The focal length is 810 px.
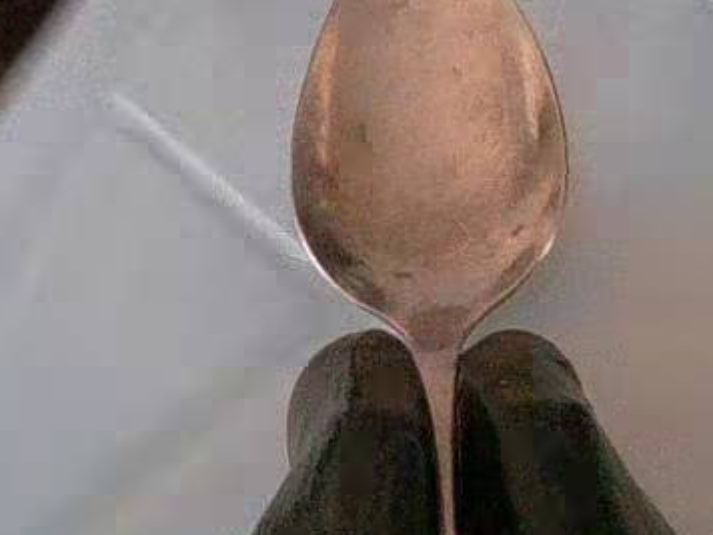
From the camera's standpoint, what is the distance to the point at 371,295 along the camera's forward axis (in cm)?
11.9

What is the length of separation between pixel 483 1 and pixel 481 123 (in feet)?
0.061

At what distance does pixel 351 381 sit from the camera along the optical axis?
0.274ft

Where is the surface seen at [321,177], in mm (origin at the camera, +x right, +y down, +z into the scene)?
(-5, -13, 123)

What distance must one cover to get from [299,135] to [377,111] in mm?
14

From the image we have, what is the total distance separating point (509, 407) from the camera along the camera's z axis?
0.075 m

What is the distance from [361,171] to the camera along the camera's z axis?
120mm

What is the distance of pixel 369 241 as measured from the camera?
0.120 metres

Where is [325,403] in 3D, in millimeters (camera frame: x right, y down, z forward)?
(-3, 14, 80)

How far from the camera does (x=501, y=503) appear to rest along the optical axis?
66 mm

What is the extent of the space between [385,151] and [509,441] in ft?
0.192

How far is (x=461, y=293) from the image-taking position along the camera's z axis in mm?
114

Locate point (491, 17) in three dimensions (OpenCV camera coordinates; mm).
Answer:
(20, -36, 120)

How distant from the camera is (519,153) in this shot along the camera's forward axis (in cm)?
11.6

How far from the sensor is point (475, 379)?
8.6 centimetres
